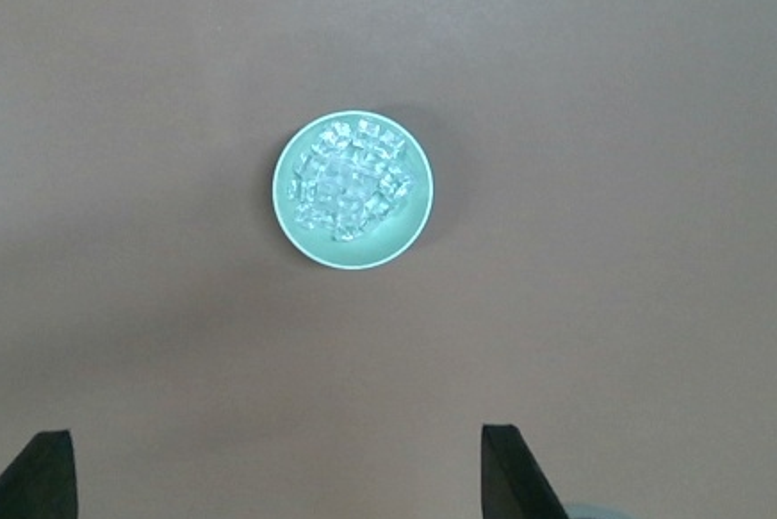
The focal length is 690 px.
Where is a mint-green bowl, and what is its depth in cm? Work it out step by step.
Pixel: (398, 230)
Opposite edges: (273, 189), (432, 189)
Span in pixels = 432 - 273 = 159 px
Physical span ≈ 13.5 cm
Depth = focal length × physical span / span in pixels = 690 × 13.5 / 159 = 58.6 cm
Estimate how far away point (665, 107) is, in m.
0.618
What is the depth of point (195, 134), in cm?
62.5
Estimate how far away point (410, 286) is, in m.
0.644
